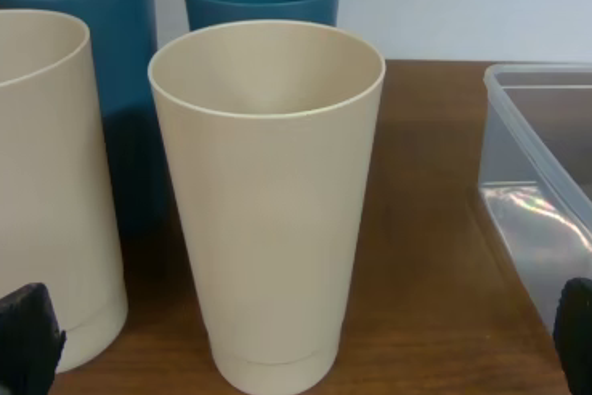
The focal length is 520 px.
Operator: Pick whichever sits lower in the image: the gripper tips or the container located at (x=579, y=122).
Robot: The gripper tips.
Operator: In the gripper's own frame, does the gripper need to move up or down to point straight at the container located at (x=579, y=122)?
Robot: Down.
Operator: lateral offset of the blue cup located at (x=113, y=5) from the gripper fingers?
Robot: 10.7 cm to the left.
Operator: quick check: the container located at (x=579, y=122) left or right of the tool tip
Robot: Right.
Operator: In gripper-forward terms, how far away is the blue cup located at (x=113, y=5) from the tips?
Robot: 20.9 cm.
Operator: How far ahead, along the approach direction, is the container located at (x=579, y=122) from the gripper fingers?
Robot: 27.9 cm.
